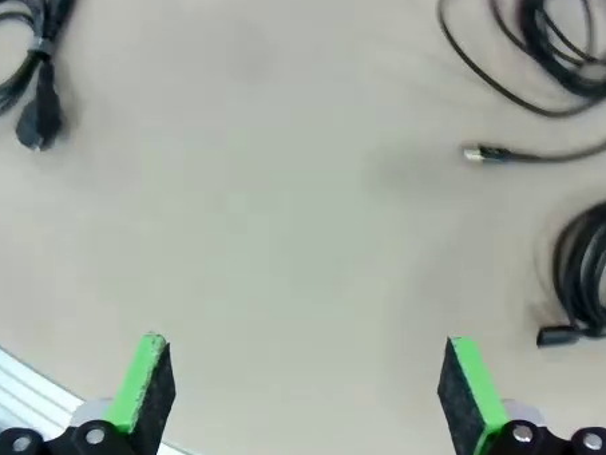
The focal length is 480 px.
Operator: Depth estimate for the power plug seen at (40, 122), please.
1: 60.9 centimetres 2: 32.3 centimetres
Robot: 2
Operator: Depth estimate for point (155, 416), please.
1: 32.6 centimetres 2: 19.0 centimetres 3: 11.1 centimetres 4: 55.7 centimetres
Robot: 3
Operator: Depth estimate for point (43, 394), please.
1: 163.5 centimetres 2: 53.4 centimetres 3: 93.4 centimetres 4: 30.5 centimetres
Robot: 2
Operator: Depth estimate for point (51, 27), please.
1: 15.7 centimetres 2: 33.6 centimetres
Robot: 2
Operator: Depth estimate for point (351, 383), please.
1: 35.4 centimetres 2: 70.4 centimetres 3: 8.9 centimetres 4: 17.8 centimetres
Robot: 1
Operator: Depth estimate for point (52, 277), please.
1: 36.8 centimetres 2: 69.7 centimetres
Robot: 1
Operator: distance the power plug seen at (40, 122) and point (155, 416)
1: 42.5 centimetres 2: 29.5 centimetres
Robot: 2
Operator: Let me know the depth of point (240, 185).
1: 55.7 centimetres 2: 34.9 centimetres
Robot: 2
